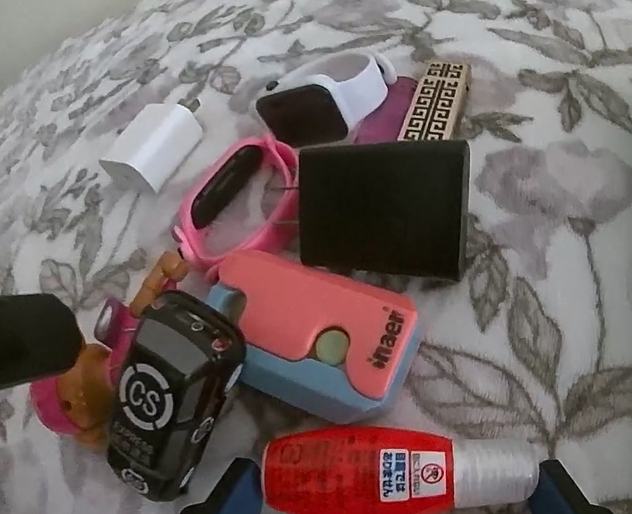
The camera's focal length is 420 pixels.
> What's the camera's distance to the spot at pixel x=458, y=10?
9.0 in.
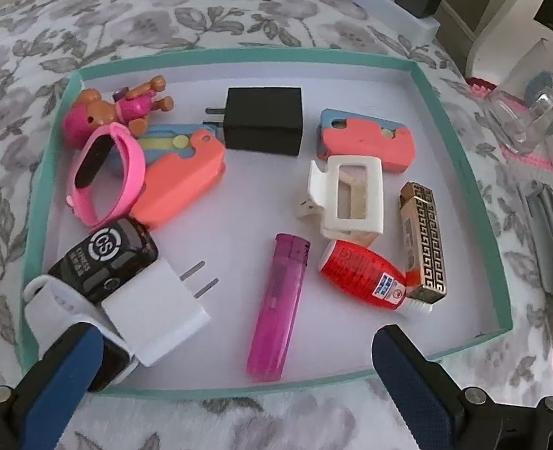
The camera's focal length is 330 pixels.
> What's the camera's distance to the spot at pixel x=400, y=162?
8.6 in.
